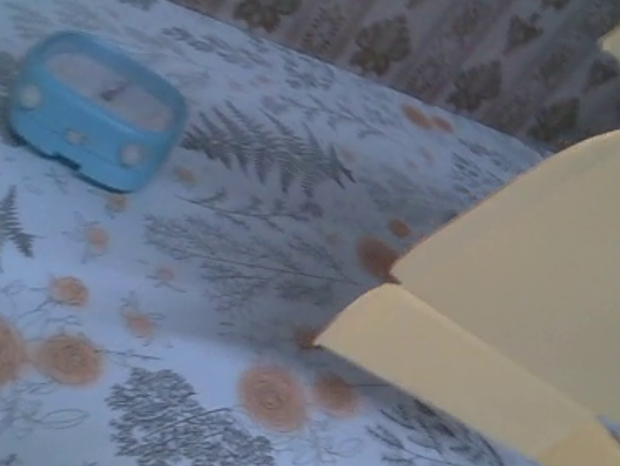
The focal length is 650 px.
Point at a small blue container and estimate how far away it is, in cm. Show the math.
Position in the image: (88, 107)
Opposite edges: (21, 67), (168, 152)
Apparent size = sqrt((168 - 21)^2 + (152 - 67)^2) = 170 px
Physical size ≈ 8.6 cm
Distance = focal length * physical size / apparent size = 650 * 8.6 / 170 = 32.9 cm
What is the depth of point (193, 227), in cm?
39.3
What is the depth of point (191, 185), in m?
0.416
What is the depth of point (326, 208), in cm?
47.5
